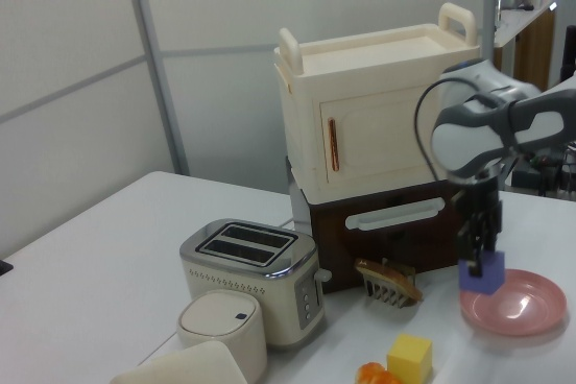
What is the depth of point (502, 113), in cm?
79.2
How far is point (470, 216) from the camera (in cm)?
104.1
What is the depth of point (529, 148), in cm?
78.5
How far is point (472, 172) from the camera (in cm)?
87.7
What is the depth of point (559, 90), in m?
0.736
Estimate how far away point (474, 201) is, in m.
1.026
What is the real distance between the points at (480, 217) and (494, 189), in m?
0.056
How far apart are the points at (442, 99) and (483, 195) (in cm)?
16.8
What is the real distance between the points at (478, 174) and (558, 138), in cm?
25.0
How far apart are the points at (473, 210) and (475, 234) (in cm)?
4.8
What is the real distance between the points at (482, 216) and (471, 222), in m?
0.034
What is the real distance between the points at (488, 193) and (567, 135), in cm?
28.6
